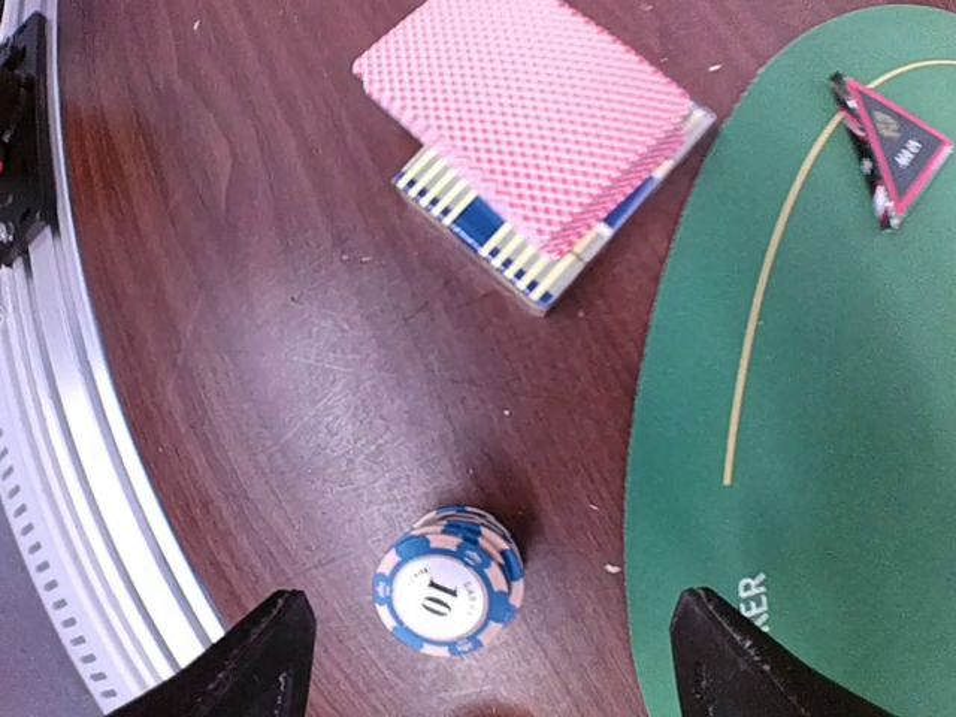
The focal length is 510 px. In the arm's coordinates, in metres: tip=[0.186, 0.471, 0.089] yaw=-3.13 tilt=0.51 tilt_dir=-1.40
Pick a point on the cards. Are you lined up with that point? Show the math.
Cards: pixel (531, 120)
Going straight down, the gripper lands at: (507, 562)
Error right in the image ≈ 0.011 m
Error up in the image ≈ 0.125 m
Image right, in the arm's axes = (cos(yaw), sin(yaw)) = (cos(-3.13), sin(-3.13)) = (-1.000, -0.012)
Image up, in the arm's axes = (-sin(yaw), cos(yaw)) = (0.012, -1.000)
Move = error right · image right + error up · image up = 0.011 · (-1.000, -0.012) + 0.125 · (0.012, -1.000) = (-0.009, -0.125) m
Goal = tip + move = (0.186, 0.471) + (-0.009, -0.125) = (0.177, 0.346) m
Length of the move = √((-0.009)² + (-0.125)²) = 0.125 m
Lined up (within 0.02 m)? 0.125 ≥ 0.02, so no
